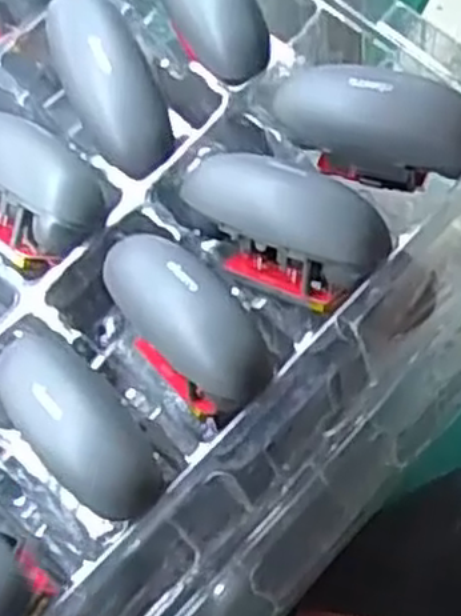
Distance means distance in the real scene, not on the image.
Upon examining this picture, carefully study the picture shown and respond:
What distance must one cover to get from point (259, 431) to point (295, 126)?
0.10 meters

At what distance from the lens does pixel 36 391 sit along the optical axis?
254 mm

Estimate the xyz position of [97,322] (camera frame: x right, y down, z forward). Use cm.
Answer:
(-4.2, 0.5, 30.3)

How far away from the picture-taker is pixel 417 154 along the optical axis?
27.3cm

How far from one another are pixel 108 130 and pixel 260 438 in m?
0.11

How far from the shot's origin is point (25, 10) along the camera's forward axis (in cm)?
32.1

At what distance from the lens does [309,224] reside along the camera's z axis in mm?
265

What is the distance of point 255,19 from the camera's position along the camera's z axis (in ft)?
0.96

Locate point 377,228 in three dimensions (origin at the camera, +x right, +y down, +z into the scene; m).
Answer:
(0.041, -0.022, 0.266)

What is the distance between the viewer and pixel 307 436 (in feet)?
0.91

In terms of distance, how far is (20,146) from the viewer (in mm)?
288

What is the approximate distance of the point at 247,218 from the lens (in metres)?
0.28

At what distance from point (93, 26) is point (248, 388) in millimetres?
123

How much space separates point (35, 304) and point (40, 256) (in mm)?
20

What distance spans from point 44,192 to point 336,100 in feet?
0.29

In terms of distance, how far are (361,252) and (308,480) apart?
7.1cm

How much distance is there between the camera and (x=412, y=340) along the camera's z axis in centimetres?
30.5

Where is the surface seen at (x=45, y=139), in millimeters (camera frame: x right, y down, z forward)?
(-54, -49, 289)
